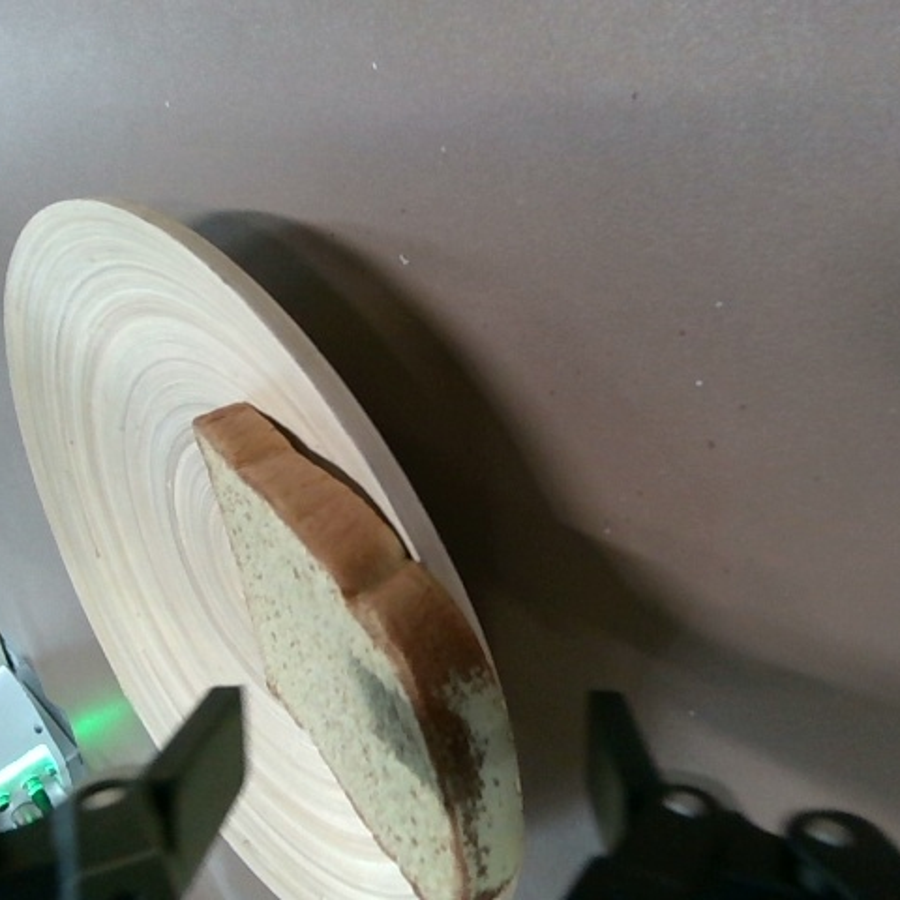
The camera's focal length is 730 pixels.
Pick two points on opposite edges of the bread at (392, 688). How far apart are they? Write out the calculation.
Actual size ≈ 15.1 cm
Endpoints: (201, 416), (518, 867)
Apparent size = sqrt((518 - 201)^2 + (867 - 416)^2) = 551 px
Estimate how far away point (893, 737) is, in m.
0.14
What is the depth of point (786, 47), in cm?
11.5
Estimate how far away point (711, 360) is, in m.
0.14
